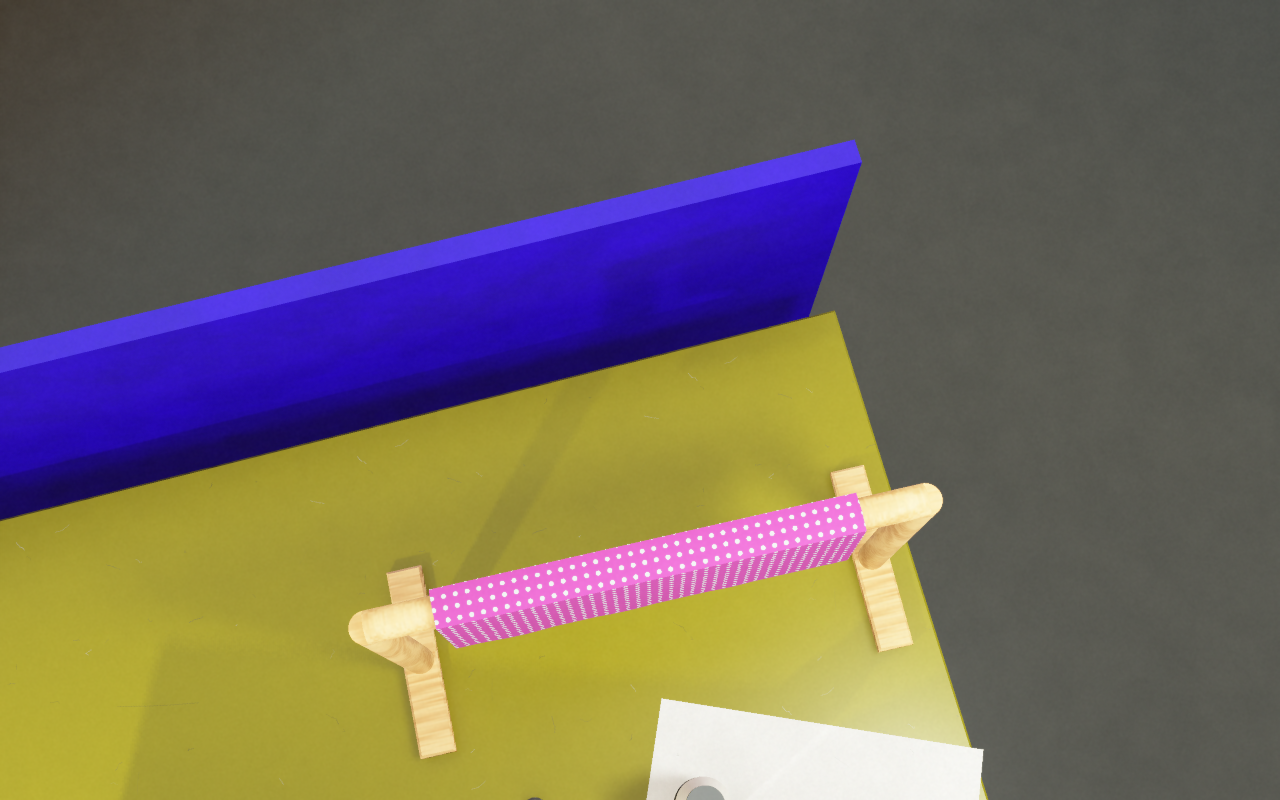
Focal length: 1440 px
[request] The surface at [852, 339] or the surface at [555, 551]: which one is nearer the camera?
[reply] Looks like the surface at [555, 551].
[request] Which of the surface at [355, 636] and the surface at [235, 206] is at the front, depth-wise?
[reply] The surface at [355, 636] is closer.
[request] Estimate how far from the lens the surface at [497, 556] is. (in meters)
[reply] Roughly 1.25 m.
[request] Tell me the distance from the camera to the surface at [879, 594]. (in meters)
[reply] The surface at [879, 594] sits about 1.23 m away.
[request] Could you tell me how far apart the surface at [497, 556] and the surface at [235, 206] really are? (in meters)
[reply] I get 1.17 m.
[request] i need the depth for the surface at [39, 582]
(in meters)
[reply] Its depth is about 1.25 m.
